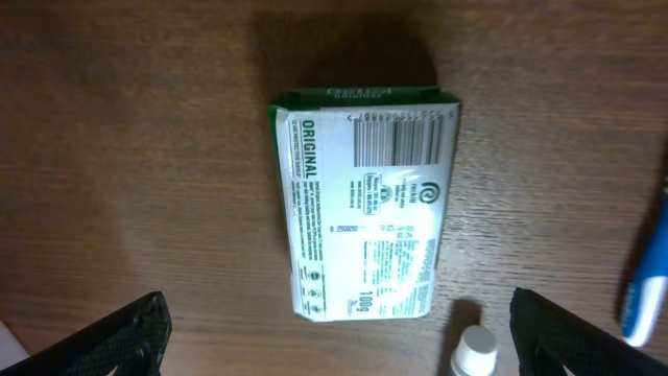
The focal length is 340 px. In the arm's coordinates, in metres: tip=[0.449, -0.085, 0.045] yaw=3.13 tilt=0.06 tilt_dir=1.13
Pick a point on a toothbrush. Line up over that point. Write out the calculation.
Toothbrush: pixel (645, 291)
Spot straight below the gripper: (333, 250)
Offset right in the image: about 0.134 m
Offset up in the image: about -0.032 m
Image right, in the arm's axes = (cos(yaw), sin(yaw)) = (cos(3.13), sin(3.13)) = (-1.000, 0.012)
Image up, in the arm's axes = (-sin(yaw), cos(yaw)) = (-0.012, -1.000)
Move = offset right * image right + offset up * image up = 0.134 * (-1.000, 0.012) + (-0.032) * (-0.012, -1.000) = (-0.134, 0.034) m
Target = tip + move = (0.449, -0.085) + (-0.134, 0.034) = (0.315, -0.051) m
Length of the move = sqrt((-0.134)^2 + 0.034^2) = 0.138 m
Already lined up (within 0.02 m)? 0.138 >= 0.02, so no
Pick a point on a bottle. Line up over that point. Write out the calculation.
Bottle: pixel (474, 356)
Spot straight below the gripper: (333, 250)
Offset right in the image: about 0.066 m
Offset up in the image: about -0.069 m
Image right, in the arm's axes = (cos(yaw), sin(yaw)) = (cos(3.13), sin(3.13)) = (-1.000, 0.012)
Image up, in the arm's axes = (-sin(yaw), cos(yaw)) = (-0.012, -1.000)
Move = offset right * image right + offset up * image up = 0.066 * (-1.000, 0.012) + (-0.069) * (-0.012, -1.000) = (-0.065, 0.070) m
Target = tip + move = (0.449, -0.085) + (-0.065, 0.070) = (0.384, -0.015) m
Length of the move = sqrt((-0.065)^2 + 0.070^2) = 0.096 m
Already lined up (within 0.02 m)? 0.096 >= 0.02, so no
